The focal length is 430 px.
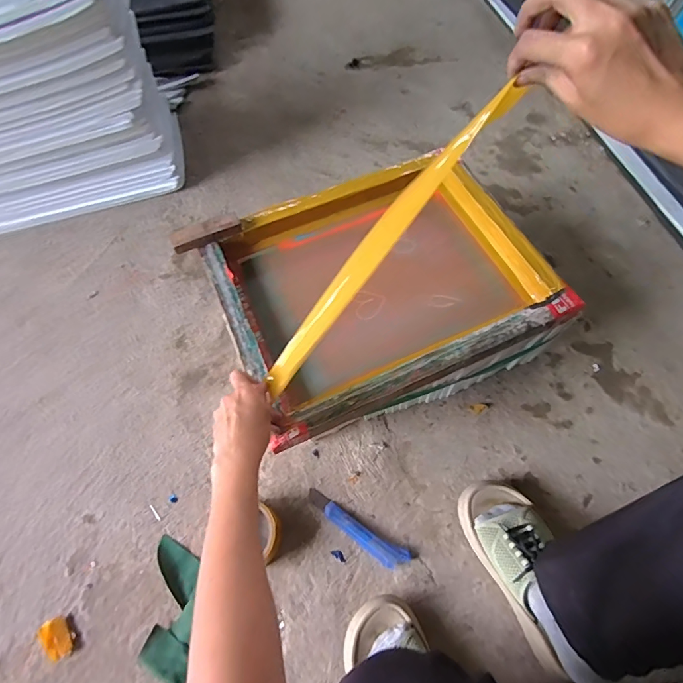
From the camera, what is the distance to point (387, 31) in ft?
3.889

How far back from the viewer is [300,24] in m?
1.251

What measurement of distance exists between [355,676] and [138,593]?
0.475 m

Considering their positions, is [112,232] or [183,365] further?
[112,232]

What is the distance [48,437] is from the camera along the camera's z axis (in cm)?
68.7

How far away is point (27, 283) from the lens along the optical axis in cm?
82.5

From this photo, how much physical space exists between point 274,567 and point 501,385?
443mm

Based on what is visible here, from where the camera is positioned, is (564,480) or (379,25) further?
(379,25)

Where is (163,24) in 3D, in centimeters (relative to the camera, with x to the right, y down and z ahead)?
(-45.8, -81.3, 110.2)

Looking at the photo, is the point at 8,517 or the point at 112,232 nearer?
the point at 8,517

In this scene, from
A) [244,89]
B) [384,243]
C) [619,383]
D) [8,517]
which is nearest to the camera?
[384,243]

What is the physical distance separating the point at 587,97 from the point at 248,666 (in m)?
0.409

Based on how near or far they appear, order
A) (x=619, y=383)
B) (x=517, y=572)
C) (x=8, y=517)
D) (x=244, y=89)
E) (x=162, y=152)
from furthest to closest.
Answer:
(x=244, y=89) > (x=162, y=152) > (x=619, y=383) > (x=8, y=517) > (x=517, y=572)

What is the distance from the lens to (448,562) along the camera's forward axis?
60.1 cm

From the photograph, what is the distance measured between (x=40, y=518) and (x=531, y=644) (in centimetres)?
69.7

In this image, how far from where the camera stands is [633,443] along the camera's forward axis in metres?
0.673

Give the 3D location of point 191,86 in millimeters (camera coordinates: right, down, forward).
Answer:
(-387, -658, 1108)

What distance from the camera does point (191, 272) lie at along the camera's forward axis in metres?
0.837

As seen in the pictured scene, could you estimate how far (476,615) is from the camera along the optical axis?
0.574 m

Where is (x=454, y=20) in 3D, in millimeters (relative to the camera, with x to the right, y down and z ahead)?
(303, -864, 1159)

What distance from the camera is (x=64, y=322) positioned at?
79.0 centimetres

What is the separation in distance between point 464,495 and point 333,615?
9.38 inches

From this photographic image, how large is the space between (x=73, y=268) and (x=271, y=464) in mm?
562
